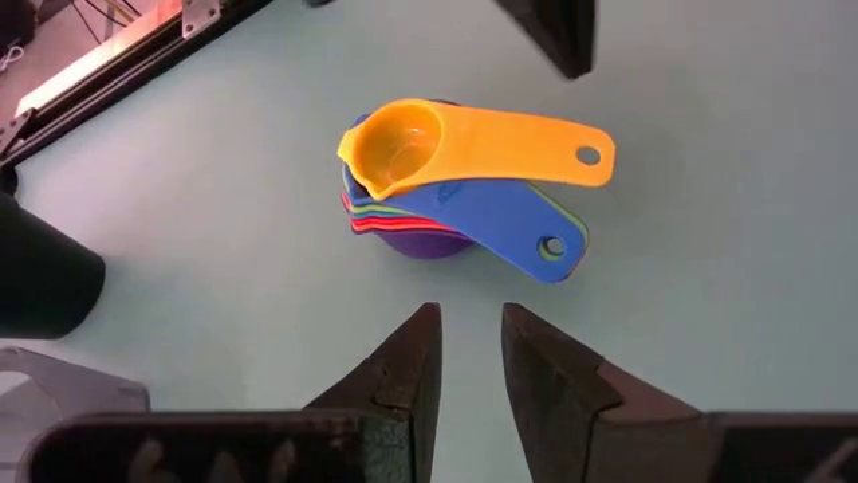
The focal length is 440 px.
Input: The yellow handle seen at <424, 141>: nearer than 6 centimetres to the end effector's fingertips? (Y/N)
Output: N
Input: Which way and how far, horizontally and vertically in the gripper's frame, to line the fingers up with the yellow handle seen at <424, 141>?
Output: left by 1.5 centimetres / up by 3.0 centimetres
